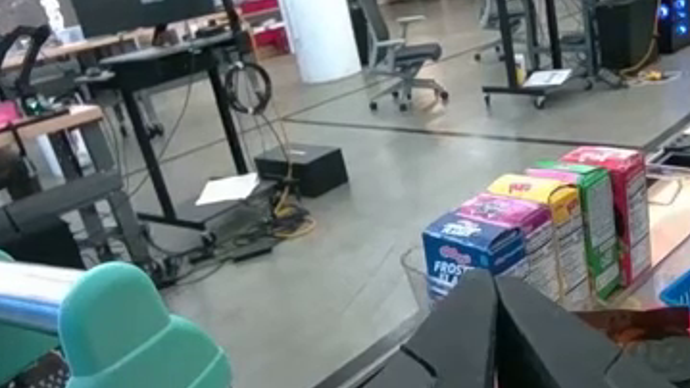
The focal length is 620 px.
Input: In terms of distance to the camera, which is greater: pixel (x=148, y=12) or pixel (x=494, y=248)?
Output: pixel (x=148, y=12)
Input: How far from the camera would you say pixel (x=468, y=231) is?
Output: Around 0.45 m.
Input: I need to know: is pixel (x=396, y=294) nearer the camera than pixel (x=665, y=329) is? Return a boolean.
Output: False
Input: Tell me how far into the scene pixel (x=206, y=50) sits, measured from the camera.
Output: About 2.51 m from the camera.
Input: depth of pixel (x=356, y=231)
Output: Looks like 2.55 m.
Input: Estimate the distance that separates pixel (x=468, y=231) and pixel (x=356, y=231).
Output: About 2.10 m apart.
